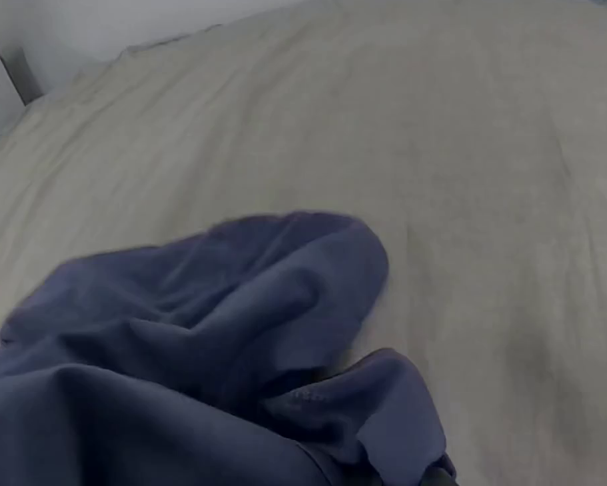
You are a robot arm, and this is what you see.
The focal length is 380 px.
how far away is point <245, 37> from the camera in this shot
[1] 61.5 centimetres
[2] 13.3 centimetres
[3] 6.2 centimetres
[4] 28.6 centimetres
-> 1
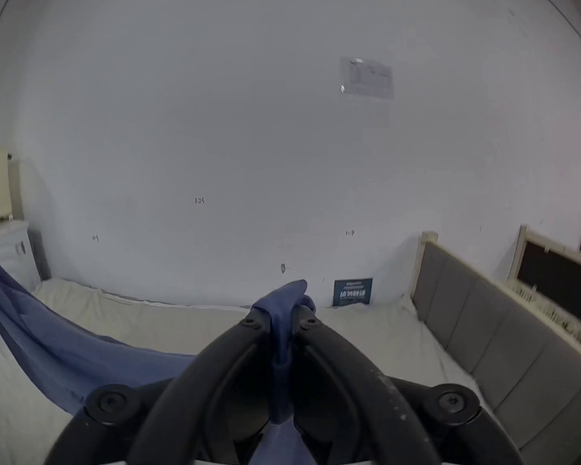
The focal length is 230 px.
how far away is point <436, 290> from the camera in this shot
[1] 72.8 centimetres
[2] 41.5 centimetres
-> 1
